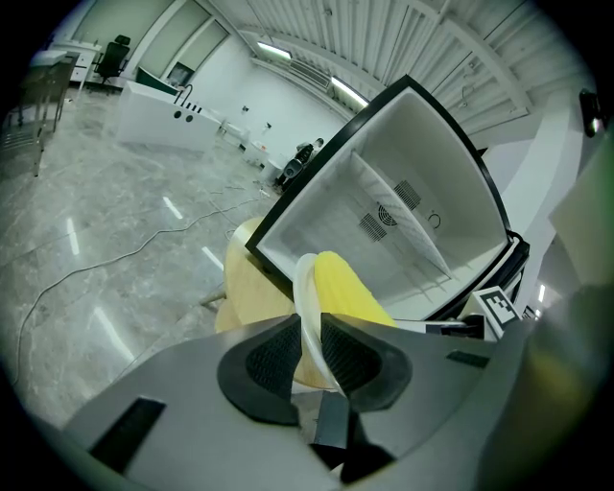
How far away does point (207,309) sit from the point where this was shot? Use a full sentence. From the lens, point (207,309) is about 72 centimetres away.
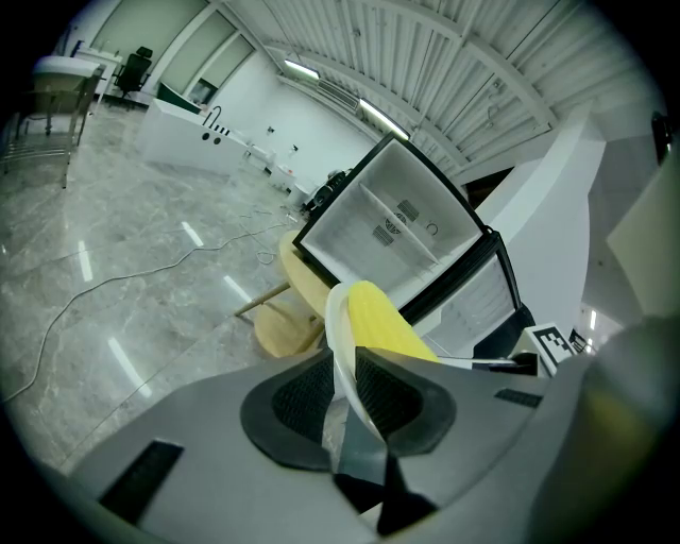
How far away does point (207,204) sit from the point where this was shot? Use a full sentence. From the lens, point (207,204) is about 134 centimetres away.
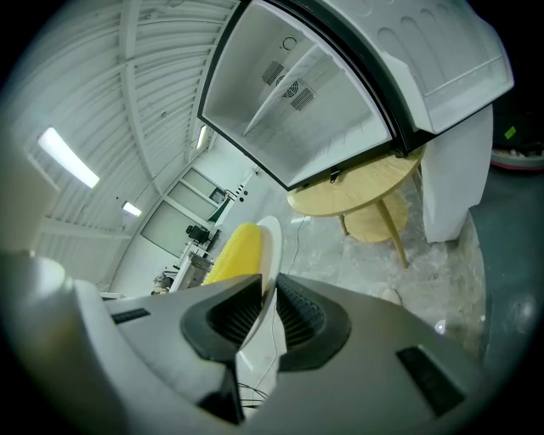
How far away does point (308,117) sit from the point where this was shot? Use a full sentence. From the lens, point (308,117) is about 42 centimetres away.
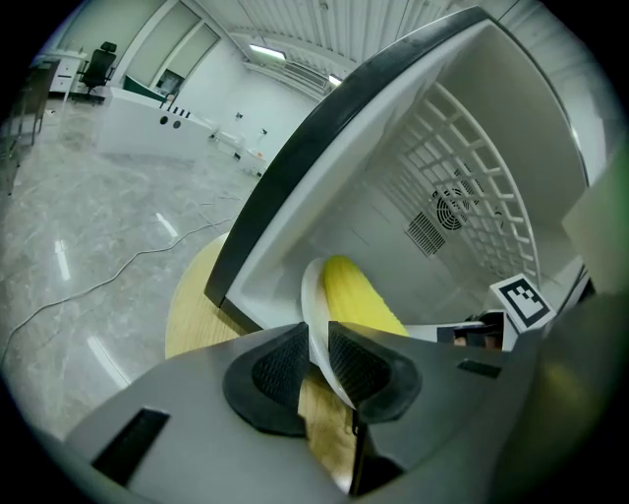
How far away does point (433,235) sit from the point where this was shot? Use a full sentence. From the lens, point (433,235) is about 25 centimetres away.
